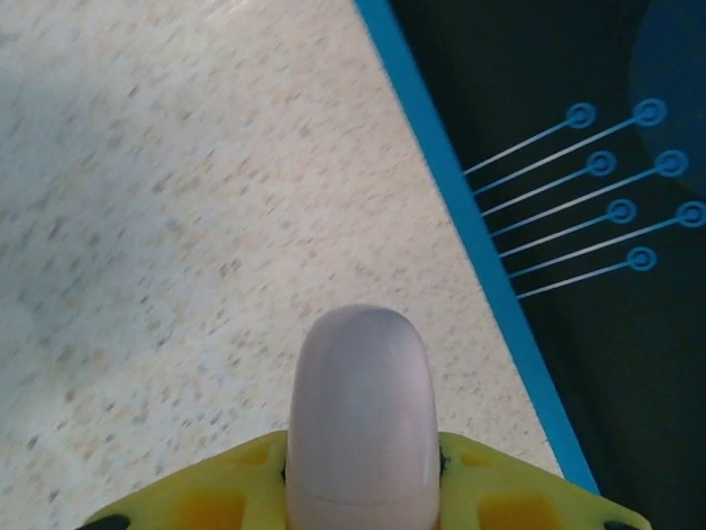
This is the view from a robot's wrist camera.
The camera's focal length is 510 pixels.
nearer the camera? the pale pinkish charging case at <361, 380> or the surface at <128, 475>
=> The pale pinkish charging case at <361, 380>
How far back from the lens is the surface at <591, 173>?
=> 362mm
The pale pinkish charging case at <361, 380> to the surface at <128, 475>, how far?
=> 118mm
